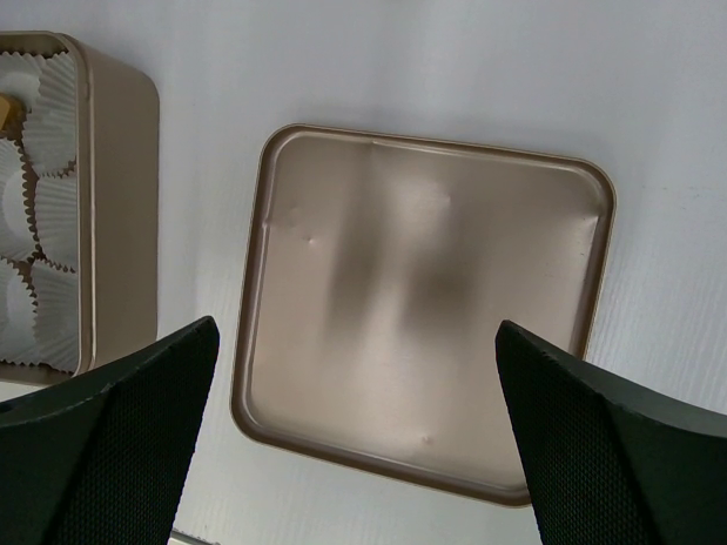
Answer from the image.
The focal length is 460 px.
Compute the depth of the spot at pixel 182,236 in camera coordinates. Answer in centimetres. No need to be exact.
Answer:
28 centimeters.
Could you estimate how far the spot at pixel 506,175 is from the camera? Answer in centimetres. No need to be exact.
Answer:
24 centimeters.
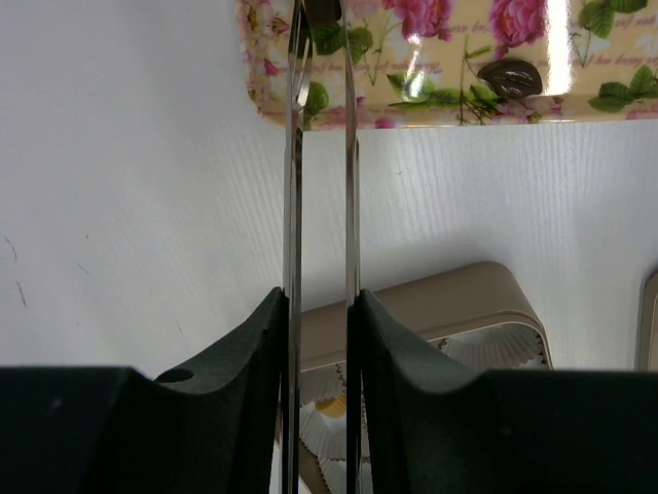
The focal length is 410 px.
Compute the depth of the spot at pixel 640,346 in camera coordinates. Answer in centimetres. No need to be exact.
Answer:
28 centimeters.
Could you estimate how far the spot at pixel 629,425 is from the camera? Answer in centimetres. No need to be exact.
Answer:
3 centimeters.
